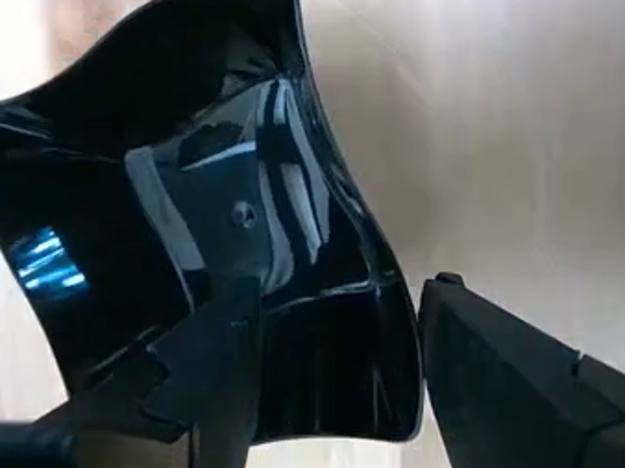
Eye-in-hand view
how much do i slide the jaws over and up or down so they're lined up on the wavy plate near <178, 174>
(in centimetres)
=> left: 2.7 cm, up: 2.0 cm
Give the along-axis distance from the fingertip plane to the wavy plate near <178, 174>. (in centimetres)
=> around 1.3 cm
